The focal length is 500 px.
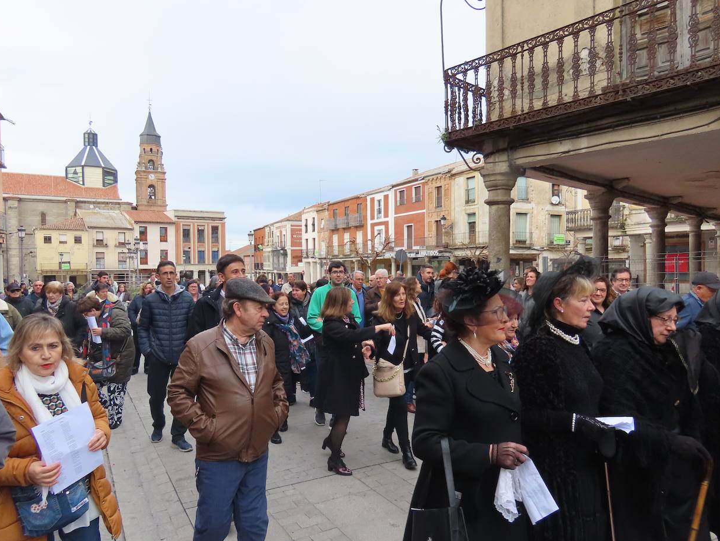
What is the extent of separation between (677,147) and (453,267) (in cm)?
400

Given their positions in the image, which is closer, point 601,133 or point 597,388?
point 597,388

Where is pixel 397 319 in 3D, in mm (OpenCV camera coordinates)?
(396, 520, 5321)

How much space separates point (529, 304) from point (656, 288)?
688mm

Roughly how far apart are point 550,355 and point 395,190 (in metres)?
43.7

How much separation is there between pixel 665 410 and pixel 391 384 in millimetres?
2620

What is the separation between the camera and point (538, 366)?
95.7 inches

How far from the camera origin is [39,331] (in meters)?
2.46

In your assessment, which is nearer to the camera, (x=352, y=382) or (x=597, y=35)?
(x=352, y=382)

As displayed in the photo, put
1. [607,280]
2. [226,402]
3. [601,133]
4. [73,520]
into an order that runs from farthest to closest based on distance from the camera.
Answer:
1. [601,133]
2. [607,280]
3. [226,402]
4. [73,520]

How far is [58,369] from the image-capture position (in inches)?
100

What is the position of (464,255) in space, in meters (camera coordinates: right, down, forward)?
(7.68, -1.10, 37.08)

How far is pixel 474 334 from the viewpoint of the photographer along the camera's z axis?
7.75ft

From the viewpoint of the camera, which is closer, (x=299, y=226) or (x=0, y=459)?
(x=0, y=459)

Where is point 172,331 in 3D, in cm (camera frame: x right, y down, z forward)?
(-208, 68, 558)

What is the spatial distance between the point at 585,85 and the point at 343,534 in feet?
25.6

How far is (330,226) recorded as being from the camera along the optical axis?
2165 inches

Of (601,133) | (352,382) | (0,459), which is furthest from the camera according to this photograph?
(601,133)

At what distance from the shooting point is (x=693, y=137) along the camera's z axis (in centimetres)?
700

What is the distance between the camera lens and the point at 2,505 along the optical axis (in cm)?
227

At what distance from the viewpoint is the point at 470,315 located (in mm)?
2332

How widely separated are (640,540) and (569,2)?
854cm

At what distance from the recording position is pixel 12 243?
63.9 metres
